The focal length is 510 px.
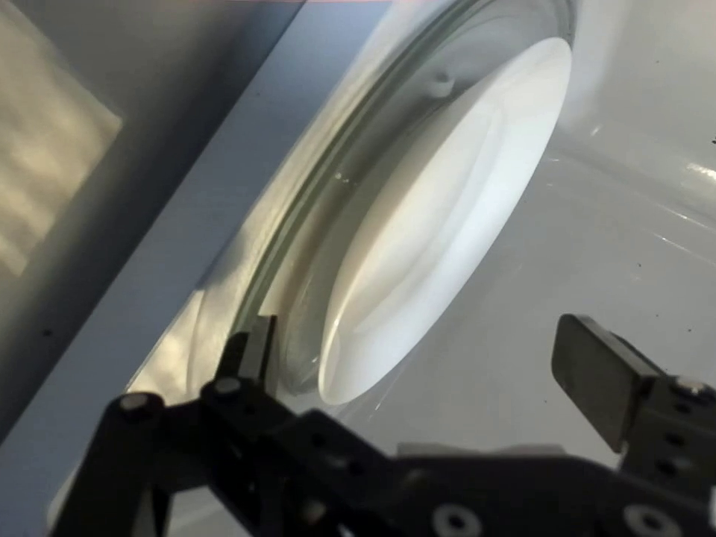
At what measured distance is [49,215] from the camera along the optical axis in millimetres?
140

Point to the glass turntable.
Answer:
[301,232]

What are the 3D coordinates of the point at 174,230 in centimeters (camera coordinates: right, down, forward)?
(-5.6, -1.2, 15.2)

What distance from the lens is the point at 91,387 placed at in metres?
0.148

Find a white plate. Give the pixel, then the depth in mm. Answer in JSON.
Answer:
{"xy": [447, 216], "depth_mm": 289}

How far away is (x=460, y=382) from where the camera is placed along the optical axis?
0.395 m

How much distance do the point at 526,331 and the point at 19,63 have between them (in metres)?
0.355

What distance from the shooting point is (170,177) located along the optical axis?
17.0cm

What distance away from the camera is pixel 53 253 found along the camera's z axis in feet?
0.486

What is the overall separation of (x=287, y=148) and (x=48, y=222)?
7.3cm

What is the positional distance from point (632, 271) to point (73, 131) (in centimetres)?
35.8

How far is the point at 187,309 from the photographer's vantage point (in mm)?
149

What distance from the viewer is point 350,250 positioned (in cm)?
18.9

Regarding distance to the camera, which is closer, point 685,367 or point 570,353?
point 570,353

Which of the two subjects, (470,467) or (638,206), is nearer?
(470,467)

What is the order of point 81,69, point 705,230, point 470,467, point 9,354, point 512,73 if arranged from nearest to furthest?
point 470,467
point 81,69
point 9,354
point 512,73
point 705,230

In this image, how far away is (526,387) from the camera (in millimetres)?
382

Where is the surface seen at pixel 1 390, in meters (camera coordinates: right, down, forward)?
(-0.118, 0.041, 0.160)

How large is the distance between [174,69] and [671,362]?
0.354 m
